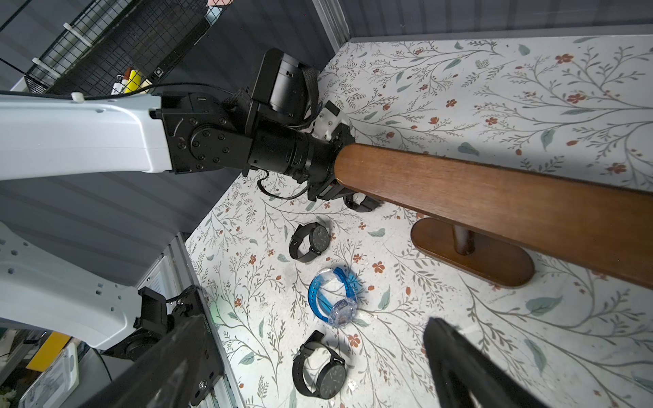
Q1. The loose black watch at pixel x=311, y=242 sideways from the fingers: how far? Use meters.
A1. Left by 0.011 m.

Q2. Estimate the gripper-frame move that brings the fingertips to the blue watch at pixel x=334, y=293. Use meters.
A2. Right by 0.025 m, down by 0.186 m, forward by 0.191 m.

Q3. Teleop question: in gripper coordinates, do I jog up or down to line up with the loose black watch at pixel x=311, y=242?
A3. Down.

